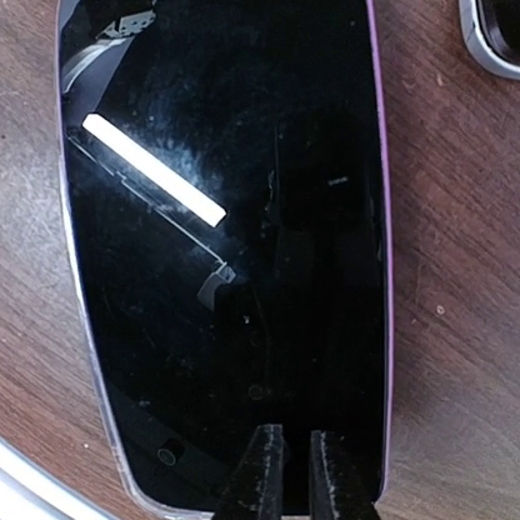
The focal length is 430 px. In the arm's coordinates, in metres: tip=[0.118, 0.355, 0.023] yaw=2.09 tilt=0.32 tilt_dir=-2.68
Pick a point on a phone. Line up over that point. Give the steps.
Phone: pixel (225, 168)
Going straight down, the gripper lands at: (294, 418)
Offset right in the picture ≈ -0.012 m
Offset up in the picture ≈ 0.067 m
Picture right, in the arm's axes = (cos(yaw), sin(yaw)) = (cos(2.09), sin(2.09)) = (-0.496, 0.868)
Picture up, in the arm's axes = (-sin(yaw), cos(yaw)) = (-0.868, -0.496)
Move = offset right × picture right + offset up × picture up = -0.012 × (-0.496, 0.868) + 0.067 × (-0.868, -0.496) = (-0.052, -0.044) m
New position = tip + move = (0.118, 0.355) + (-0.052, -0.044) = (0.066, 0.311) m
Length of the move = √((-0.052)² + (-0.044)²) = 0.068 m
Already lined up (within 0.02 m)? 0.068 ≥ 0.02, so no
